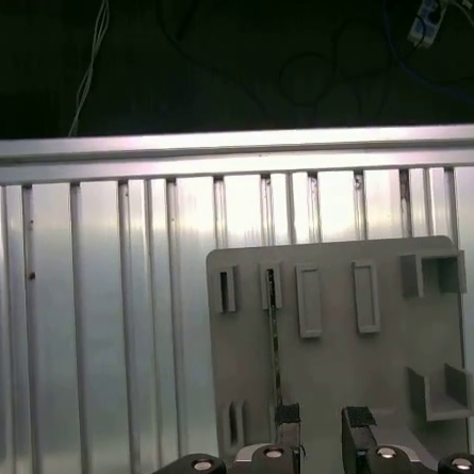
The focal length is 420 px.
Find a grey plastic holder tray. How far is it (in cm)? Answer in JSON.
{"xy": [368, 314], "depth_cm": 34.2}
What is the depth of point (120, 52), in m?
1.17
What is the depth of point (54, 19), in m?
1.17
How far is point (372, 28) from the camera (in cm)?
120.0
